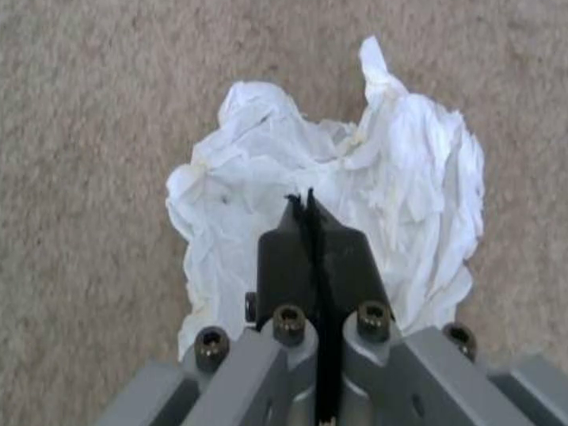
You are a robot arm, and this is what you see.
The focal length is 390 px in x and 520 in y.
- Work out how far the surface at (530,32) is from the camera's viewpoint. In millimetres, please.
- 176 millimetres
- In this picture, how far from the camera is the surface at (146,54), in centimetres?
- 18.4 centimetres
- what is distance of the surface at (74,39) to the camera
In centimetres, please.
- 19.0 centimetres
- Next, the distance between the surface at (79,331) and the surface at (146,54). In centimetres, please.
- 10.0 centimetres
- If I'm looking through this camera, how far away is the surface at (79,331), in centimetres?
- 14.6 centimetres
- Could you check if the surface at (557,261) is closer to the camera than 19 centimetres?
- yep
